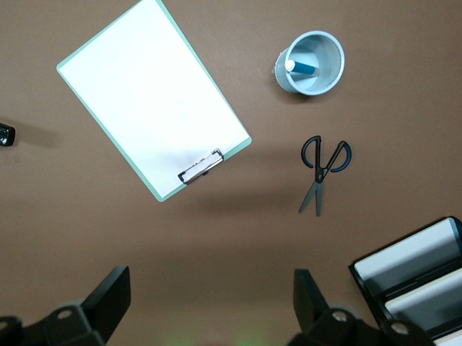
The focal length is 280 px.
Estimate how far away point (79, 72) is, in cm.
50.0
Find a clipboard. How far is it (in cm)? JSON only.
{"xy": [138, 77], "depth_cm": 50.3}
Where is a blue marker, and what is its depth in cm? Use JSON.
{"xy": [292, 66], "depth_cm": 41.0}
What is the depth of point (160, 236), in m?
0.580
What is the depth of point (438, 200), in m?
0.573
